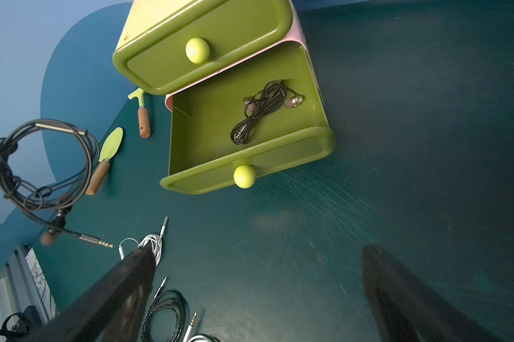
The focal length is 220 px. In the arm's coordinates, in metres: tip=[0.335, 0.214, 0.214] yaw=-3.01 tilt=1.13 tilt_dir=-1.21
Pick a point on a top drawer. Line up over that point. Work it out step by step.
Top drawer: pixel (239, 15)
Going straight down, the gripper lands at: (332, 289)
Offset right in the picture ≈ -0.013 m
Offset up in the picture ≈ 0.197 m
Picture right, in the arm's axes = (cos(yaw), sin(yaw)) = (cos(-3.01), sin(-3.01)) = (-0.991, -0.131)
Picture up, in the arm's axes = (-sin(yaw), cos(yaw)) = (0.131, -0.991)
Move = offset right × picture right + offset up × picture up = -0.013 × (-0.991, -0.131) + 0.197 × (0.131, -0.991) = (0.039, -0.194) m
Goal = tip + move = (0.335, 0.214) + (0.039, -0.194) = (0.374, 0.020) m
Length of the move = √(0.039² + (-0.194)²) = 0.198 m
Already lined up (within 0.02 m)? 0.198 ≥ 0.02, so no
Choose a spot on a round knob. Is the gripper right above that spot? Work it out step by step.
Round knob: pixel (198, 50)
Going straight down, the gripper lands at: (332, 289)
Offset right in the picture ≈ -0.063 m
Offset up in the picture ≈ 0.184 m
Picture right, in the arm's axes = (cos(yaw), sin(yaw)) = (cos(-3.01), sin(-3.01)) = (-0.991, -0.131)
Picture up, in the arm's axes = (-sin(yaw), cos(yaw)) = (0.131, -0.991)
Move = offset right × picture right + offset up × picture up = -0.063 × (-0.991, -0.131) + 0.184 × (0.131, -0.991) = (0.087, -0.174) m
Goal = tip + move = (0.335, 0.214) + (0.087, -0.174) = (0.422, 0.040) m
Length of the move = √(0.087² + (-0.174)²) = 0.195 m
Lined up (within 0.02 m)? 0.195 ≥ 0.02, so no
